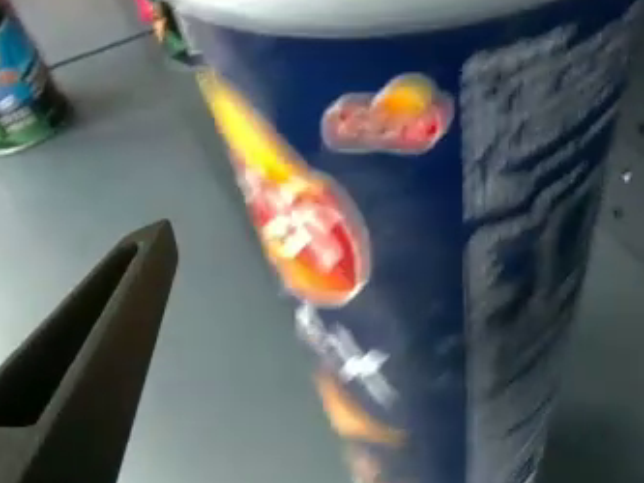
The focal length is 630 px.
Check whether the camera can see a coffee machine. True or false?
False
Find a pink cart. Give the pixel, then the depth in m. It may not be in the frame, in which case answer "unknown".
unknown
